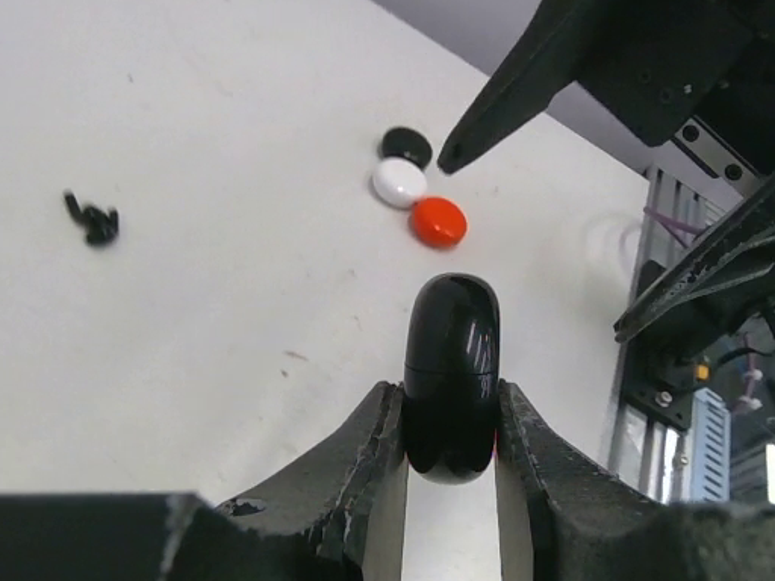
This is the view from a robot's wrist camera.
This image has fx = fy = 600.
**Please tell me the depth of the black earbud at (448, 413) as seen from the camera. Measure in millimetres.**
It's 125 millimetres away.

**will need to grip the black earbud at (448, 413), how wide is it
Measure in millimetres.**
Somewhere near 20 millimetres.

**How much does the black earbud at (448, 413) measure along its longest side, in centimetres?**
About 4.7 centimetres.

